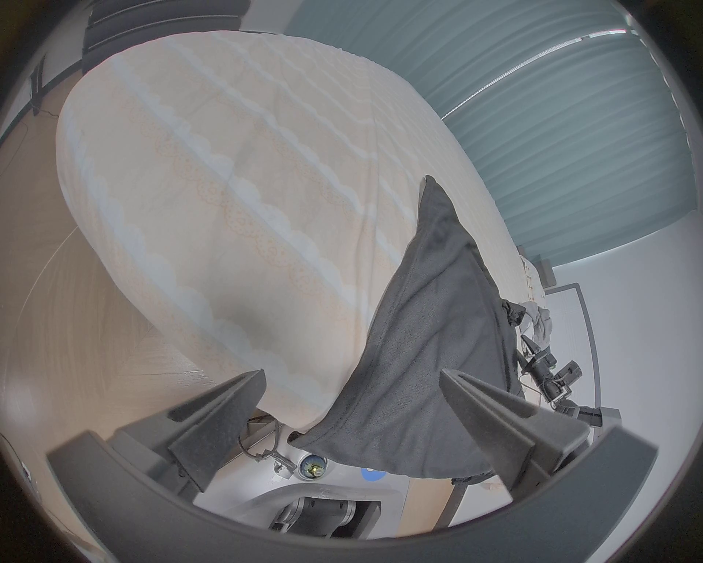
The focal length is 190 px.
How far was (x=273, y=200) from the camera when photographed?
125 mm

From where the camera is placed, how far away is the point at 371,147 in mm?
224

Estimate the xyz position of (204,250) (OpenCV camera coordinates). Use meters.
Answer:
(-0.086, -0.018, 0.094)

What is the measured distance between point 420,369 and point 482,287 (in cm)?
25.9

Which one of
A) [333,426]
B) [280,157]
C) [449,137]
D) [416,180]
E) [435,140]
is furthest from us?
[449,137]

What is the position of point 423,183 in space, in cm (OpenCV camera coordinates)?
(12.4, -16.9, 29.2)

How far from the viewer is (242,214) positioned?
11.1 cm

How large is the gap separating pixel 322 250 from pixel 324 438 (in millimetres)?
139

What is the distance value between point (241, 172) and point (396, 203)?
0.568 ft

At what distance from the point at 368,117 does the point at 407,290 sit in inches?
11.38

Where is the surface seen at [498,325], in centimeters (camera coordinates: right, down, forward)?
(33.5, 9.8, 35.7)

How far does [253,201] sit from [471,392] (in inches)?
6.40

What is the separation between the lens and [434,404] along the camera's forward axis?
169mm

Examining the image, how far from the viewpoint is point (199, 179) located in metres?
0.095

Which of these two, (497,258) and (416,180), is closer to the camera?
(416,180)

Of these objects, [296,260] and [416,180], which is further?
[416,180]

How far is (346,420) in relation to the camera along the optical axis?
0.395ft

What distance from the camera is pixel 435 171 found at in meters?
0.360

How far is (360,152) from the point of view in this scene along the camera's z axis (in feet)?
0.676

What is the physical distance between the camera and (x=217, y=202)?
10.1 centimetres

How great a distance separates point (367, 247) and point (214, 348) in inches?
5.58

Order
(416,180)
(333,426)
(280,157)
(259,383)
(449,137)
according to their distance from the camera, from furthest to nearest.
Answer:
(449,137) → (416,180) → (280,157) → (333,426) → (259,383)

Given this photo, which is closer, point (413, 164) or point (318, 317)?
point (318, 317)
